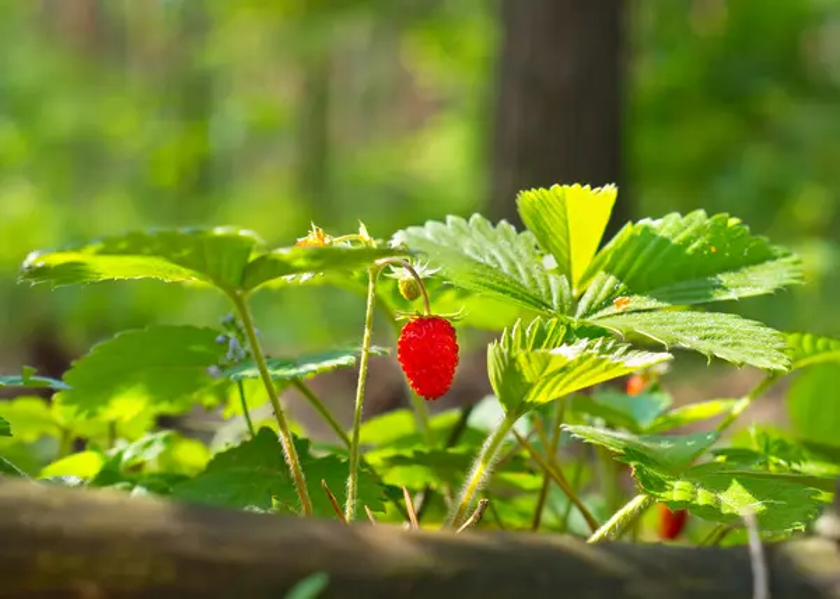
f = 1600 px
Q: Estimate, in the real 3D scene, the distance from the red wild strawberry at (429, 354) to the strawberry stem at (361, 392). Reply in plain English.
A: approx 1.5 cm
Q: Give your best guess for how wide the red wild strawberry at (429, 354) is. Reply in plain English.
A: About 1.1 cm.
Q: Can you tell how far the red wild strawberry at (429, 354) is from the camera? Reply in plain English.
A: Maybe 29.5 cm.
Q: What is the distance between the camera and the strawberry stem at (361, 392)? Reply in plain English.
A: That's 28.8 cm.
